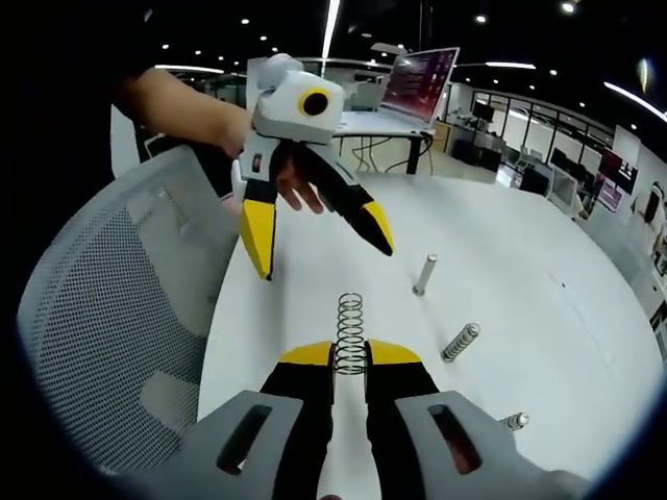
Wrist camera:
Q: Need depth of the bare pin at pixel (425,274) from the camera. [cm]
A: 23.9 centimeters.
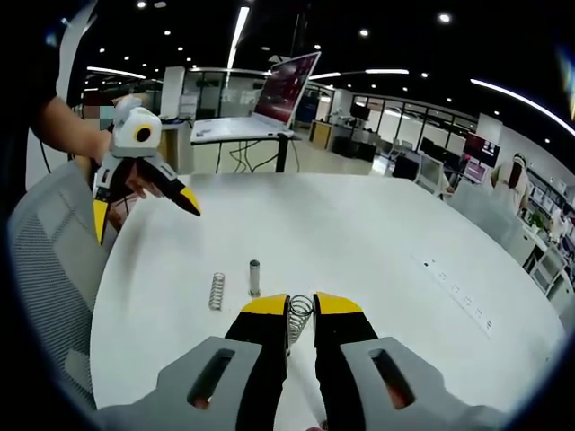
Q: Need depth of the point at (298,277) from the camera. [cm]
A: 26.7 centimeters.
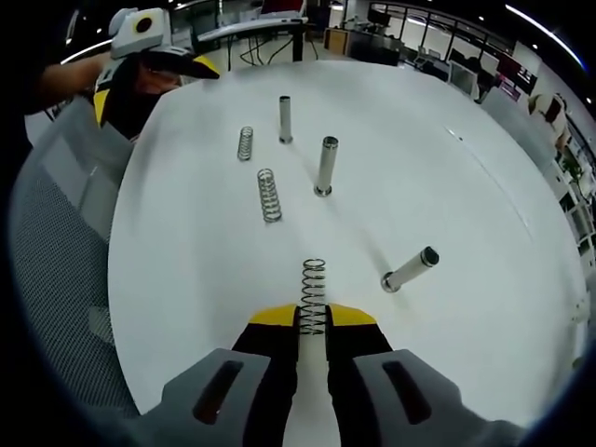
Q: Need depth of the spring at pixel (314,282) from the camera. [cm]
A: 14.0 centimeters.
